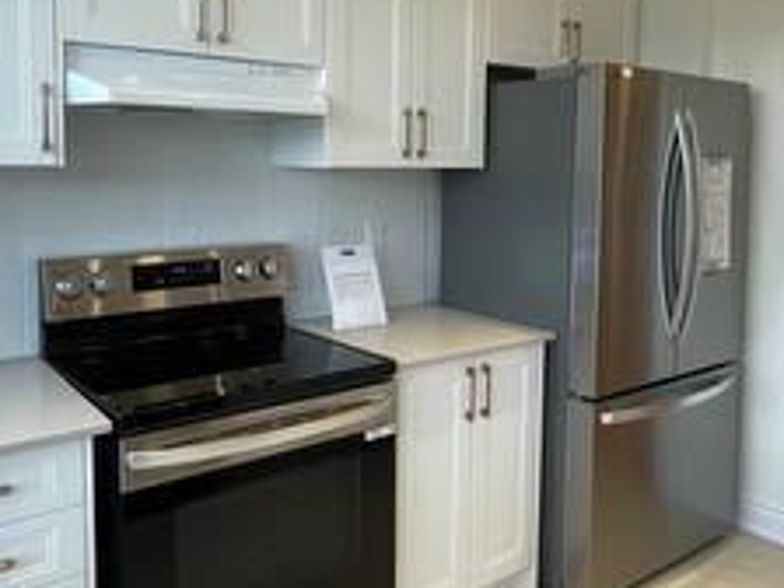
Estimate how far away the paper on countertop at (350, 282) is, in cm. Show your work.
Edge pixels: (347, 244), (361, 329)
Real size ≈ 28.2 cm
Size in the image = √((361 − 347)² + (329 − 244)²) = 86 px
Focal length ≈ 790 px
Depth = focal length × real size ÷ size in the image = 790 × 28.2 ÷ 86 = 259.0 cm
